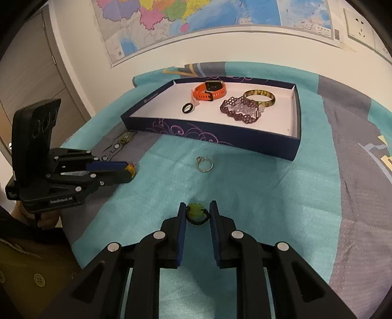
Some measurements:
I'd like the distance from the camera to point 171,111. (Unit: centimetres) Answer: Approximately 27.5 centimetres
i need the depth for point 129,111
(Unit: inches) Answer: Approximately 10.6 inches
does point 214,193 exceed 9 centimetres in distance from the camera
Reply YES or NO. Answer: YES
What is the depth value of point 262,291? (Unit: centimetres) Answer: Approximately 4.0 centimetres
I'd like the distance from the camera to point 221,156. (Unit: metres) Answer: Approximately 0.172 metres
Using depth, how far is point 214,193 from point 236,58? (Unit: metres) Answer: Approximately 0.385 metres
